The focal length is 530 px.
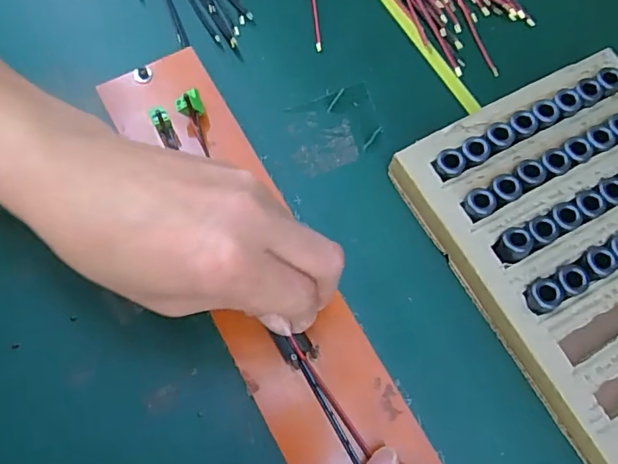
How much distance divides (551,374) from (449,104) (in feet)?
0.60

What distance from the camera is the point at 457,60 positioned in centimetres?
37.8

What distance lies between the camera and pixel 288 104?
1.207 feet

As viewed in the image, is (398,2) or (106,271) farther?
(398,2)

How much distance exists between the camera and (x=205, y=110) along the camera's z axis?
0.35m

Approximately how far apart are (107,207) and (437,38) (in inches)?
11.10

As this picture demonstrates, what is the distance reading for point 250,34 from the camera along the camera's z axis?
0.39m

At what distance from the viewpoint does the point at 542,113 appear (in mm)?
333

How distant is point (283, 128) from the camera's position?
1.185ft

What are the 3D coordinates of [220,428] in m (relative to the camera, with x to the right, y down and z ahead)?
(-0.049, 0.109, 0.292)

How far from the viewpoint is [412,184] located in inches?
12.71

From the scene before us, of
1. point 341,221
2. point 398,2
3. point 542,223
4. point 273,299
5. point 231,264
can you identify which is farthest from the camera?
point 398,2

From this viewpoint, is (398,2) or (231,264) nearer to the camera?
(231,264)

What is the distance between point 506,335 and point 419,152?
0.12 m

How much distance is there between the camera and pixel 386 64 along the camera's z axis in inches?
14.92

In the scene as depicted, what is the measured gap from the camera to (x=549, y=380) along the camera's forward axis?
28.3cm

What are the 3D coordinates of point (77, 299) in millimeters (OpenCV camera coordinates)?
(-137, 40, 313)

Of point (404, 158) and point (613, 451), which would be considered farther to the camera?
point (404, 158)

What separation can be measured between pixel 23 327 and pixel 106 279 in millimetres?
125

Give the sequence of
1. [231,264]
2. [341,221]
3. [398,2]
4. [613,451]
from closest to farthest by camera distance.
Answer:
[231,264] → [613,451] → [341,221] → [398,2]

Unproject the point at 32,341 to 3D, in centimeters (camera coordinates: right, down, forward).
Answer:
(-16.2, 6.4, 30.8)

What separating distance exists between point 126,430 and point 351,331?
0.14 m

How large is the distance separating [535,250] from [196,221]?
0.651ft
